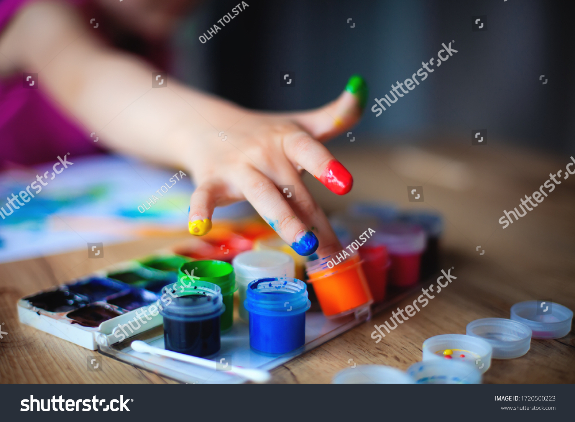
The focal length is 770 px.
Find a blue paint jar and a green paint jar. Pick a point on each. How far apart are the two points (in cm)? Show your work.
Blue paint jar: pixel (276, 314), depth ≈ 38.0 cm
Green paint jar: pixel (216, 278), depth ≈ 39.9 cm
Offset in the image plane ≈ 3.6 cm
Depth offset = 39.9 - 38.0 = 1.9 cm
Distance = sqrt(offset in the image plane^2 + depth offset^2) = sqrt(3.6^2 + 1.9^2) = 4.1 cm
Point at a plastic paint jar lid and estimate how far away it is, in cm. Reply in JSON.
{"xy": [372, 375], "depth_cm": 35.2}
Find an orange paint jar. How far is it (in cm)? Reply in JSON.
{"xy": [339, 284], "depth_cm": 41.1}
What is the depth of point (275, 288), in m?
0.397
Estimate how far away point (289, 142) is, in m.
0.433
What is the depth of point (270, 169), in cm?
43.1
